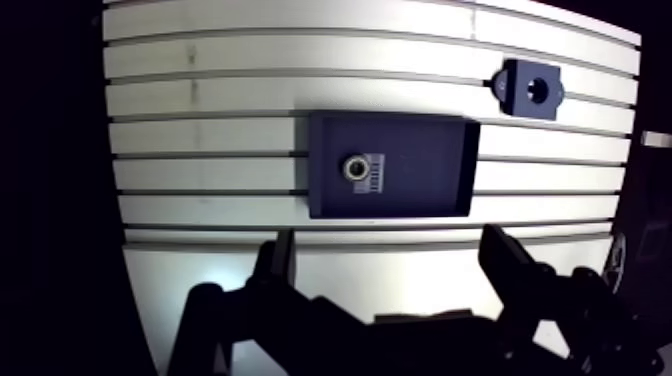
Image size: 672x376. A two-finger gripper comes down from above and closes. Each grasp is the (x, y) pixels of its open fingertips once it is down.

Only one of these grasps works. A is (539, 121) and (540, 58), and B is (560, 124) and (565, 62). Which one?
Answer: A

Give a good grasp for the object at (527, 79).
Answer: [[528, 121], [533, 56]]

